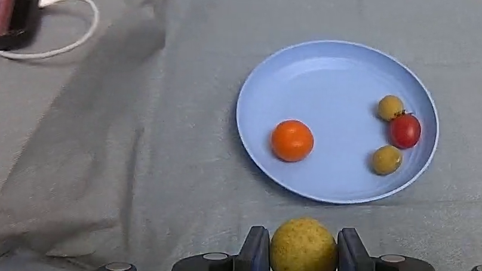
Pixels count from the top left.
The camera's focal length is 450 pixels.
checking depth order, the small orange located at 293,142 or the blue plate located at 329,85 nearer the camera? small orange
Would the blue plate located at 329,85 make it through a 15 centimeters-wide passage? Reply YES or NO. NO.
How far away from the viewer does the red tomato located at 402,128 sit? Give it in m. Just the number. 0.42
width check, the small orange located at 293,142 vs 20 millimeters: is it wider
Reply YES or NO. YES.
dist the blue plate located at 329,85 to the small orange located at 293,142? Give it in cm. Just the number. 10
